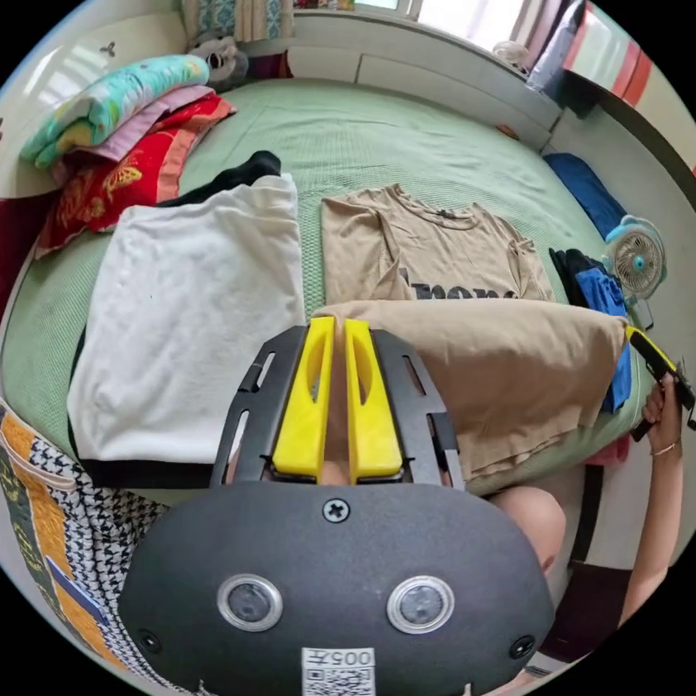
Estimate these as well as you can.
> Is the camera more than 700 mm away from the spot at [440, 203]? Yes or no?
No.
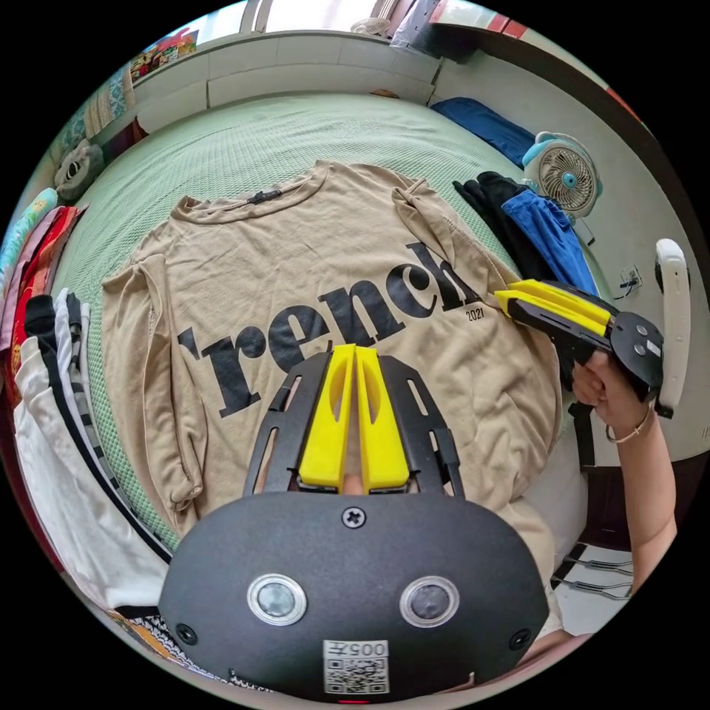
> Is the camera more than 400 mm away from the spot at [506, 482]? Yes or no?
No.
